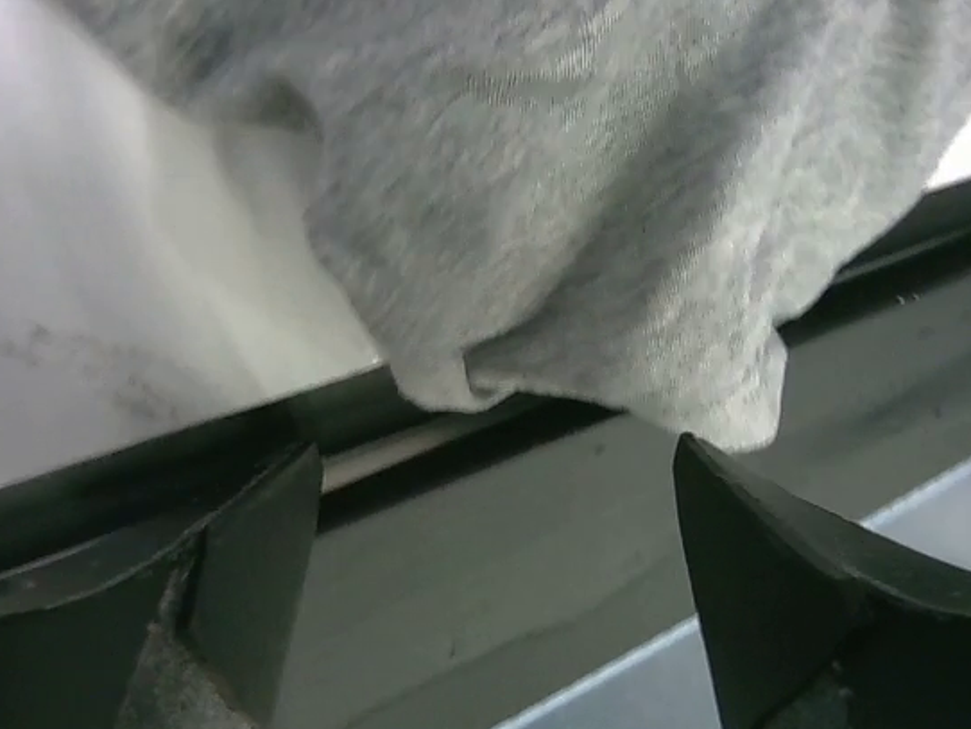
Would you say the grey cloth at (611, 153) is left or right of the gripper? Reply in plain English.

From the hand's current position, the grey cloth at (611, 153) is to the right.

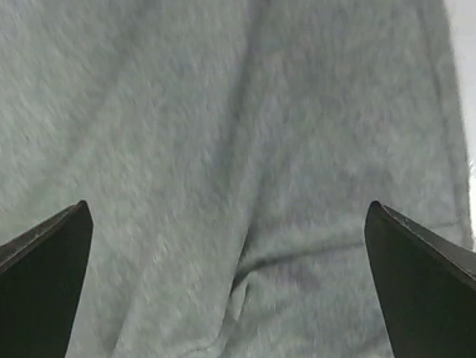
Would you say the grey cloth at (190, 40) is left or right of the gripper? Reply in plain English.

From the hand's current position, the grey cloth at (190, 40) is to the left.

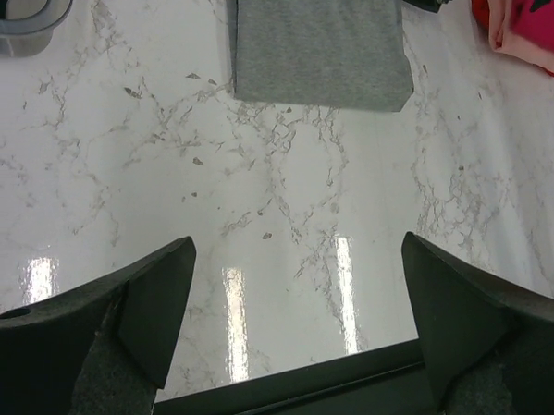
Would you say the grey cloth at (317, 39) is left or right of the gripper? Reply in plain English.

From the hand's current position, the grey cloth at (317, 39) is to the right.

